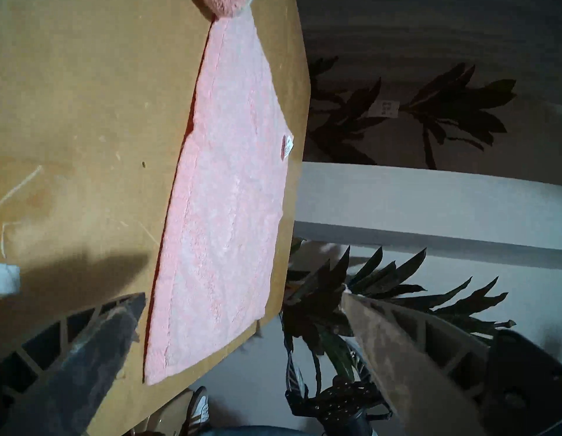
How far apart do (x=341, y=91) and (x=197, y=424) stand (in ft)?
4.73

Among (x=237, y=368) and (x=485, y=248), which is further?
(x=237, y=368)

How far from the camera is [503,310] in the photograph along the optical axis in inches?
50.56

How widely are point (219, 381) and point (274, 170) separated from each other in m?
1.30

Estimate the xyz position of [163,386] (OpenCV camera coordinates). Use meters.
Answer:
(-0.086, 0.126, 0.193)

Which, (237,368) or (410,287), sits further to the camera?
(237,368)

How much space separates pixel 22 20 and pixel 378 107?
1.35 meters

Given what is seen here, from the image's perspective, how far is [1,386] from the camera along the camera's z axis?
0.128ft

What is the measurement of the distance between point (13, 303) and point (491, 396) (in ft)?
0.48

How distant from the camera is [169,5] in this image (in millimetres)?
153

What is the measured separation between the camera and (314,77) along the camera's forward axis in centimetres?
131.2

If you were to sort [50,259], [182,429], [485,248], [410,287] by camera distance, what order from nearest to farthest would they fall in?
1. [50,259]
2. [182,429]
3. [485,248]
4. [410,287]

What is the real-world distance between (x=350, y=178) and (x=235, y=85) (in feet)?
2.40

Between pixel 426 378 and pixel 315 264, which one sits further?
pixel 315 264

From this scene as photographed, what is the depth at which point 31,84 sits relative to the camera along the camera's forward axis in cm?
8.3

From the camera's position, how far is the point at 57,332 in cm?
6.3

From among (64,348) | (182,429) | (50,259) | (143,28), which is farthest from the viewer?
(182,429)

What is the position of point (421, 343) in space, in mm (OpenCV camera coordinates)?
(39, 34, 76)

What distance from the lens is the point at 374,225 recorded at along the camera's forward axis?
0.90m

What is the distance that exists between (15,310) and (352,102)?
4.319ft

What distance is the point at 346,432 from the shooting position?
389 mm

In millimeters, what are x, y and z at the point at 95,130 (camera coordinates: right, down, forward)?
(-84, -40, 117)

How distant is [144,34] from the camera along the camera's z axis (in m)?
0.14
